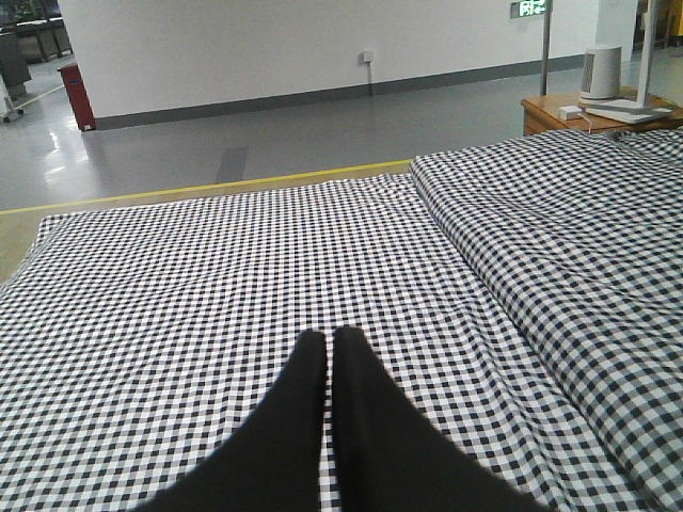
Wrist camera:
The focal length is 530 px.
**For this image, determine the depth of the spot at 553,419.
a: 1.332 m b: 0.654 m c: 0.321 m**
b

**What's the camera's distance to the spot at 537,196?
a: 2.391 m b: 1.091 m**
b

**What's the distance to the spot at 490,157 from the camera position?
a: 2.066 m b: 1.303 m c: 3.274 m**
b

**Given the spot at 132,169 and the spot at 390,58, return the one closer to the camera.
a: the spot at 132,169 b: the spot at 390,58**
a

